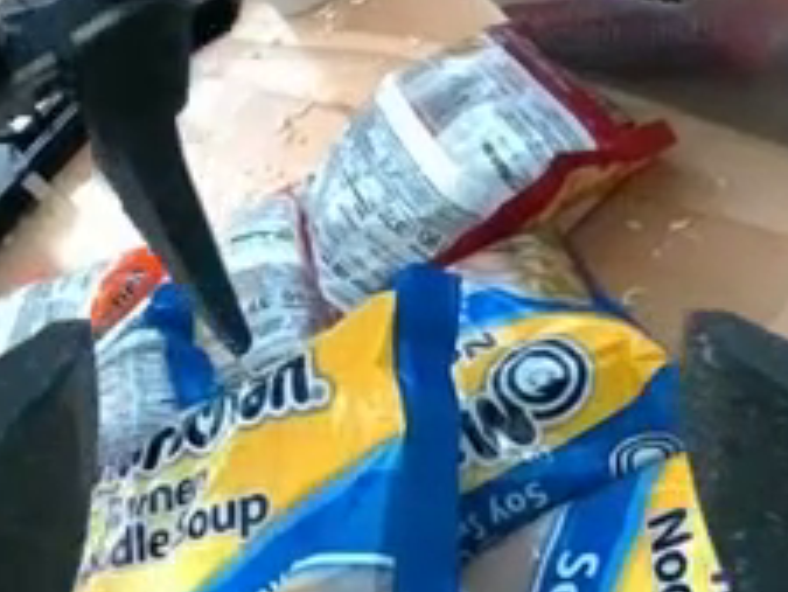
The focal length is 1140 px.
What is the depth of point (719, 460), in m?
0.097
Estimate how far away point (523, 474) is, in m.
0.242
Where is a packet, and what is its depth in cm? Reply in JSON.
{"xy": [485, 148], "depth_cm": 35.3}
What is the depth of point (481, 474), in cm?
24.4
